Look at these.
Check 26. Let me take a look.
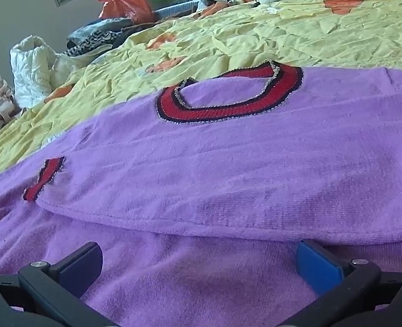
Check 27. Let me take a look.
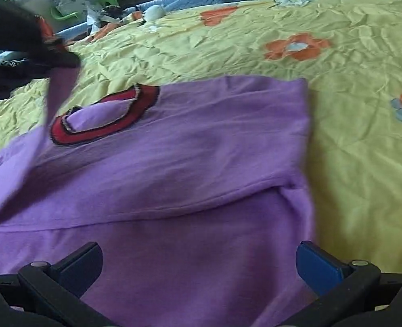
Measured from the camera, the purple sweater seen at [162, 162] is 260 millimeters away.
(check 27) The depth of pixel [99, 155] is 309 millimeters.
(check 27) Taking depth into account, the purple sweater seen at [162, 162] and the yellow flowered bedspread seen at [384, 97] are 222 millimeters apart.
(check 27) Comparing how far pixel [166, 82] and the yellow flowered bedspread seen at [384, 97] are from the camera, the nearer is the yellow flowered bedspread seen at [384, 97].
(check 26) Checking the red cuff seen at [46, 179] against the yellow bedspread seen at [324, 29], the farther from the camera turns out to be the yellow bedspread.
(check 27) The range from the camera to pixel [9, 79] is 223 millimeters.
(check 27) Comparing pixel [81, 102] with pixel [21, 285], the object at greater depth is pixel [81, 102].
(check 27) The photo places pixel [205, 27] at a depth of 590 millimeters.
